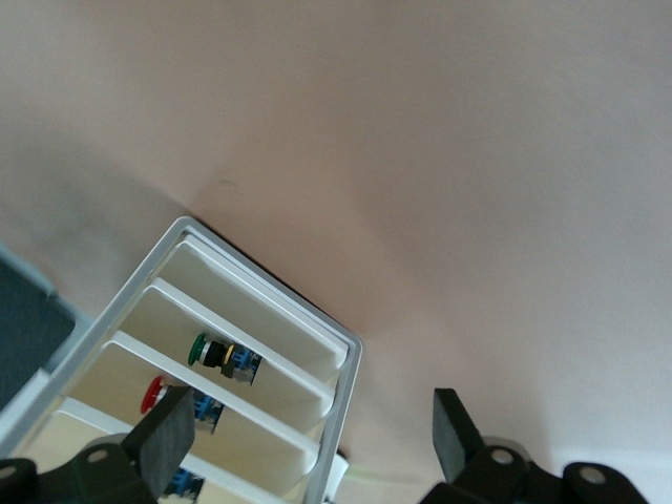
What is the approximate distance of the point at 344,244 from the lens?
0.429m

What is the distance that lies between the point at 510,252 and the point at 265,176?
243mm

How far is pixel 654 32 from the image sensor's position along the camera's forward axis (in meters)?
0.234

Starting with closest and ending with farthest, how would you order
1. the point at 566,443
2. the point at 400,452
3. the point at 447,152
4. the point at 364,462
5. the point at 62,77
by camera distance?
the point at 447,152
the point at 62,77
the point at 566,443
the point at 400,452
the point at 364,462

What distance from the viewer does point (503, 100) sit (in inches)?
11.16

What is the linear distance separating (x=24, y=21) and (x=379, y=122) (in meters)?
0.318

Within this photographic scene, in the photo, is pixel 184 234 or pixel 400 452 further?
pixel 400 452

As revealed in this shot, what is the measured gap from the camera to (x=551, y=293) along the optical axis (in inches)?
15.53

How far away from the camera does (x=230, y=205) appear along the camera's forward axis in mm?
439

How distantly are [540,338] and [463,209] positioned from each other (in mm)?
194

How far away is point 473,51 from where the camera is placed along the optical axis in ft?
0.878

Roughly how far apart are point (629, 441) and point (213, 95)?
0.653 meters

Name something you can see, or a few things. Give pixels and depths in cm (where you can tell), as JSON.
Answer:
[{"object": "red button", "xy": [153, 393]}, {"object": "green button", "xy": [200, 350], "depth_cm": 45.4}]

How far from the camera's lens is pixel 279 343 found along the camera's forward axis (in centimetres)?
50.4

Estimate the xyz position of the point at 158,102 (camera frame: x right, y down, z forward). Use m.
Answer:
(-0.165, -0.141, 0.369)

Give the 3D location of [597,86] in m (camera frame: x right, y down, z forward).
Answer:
(0.167, -0.110, 0.261)

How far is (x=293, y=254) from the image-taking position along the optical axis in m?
0.467

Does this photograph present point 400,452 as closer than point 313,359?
No
